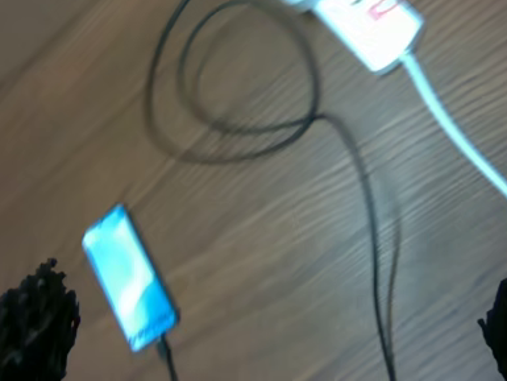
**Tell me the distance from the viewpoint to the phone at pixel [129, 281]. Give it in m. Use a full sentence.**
The distance between the lens and the phone at pixel [129, 281] is 0.510 m.

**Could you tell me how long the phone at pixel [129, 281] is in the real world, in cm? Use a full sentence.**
The span of the phone at pixel [129, 281] along its longest direction is 16.0 cm.

